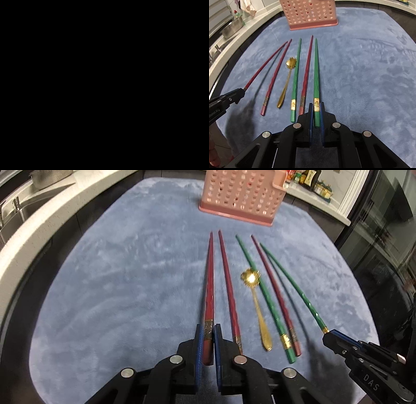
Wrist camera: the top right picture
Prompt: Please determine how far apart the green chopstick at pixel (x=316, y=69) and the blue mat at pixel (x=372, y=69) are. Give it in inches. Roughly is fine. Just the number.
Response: 4

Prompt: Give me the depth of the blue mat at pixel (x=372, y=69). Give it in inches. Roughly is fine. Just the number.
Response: 7

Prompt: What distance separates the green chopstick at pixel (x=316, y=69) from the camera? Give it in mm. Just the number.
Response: 196

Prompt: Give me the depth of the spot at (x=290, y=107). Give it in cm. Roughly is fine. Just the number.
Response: 17

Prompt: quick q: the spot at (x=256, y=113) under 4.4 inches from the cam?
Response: No

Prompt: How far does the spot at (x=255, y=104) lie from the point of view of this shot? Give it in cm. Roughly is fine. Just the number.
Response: 19

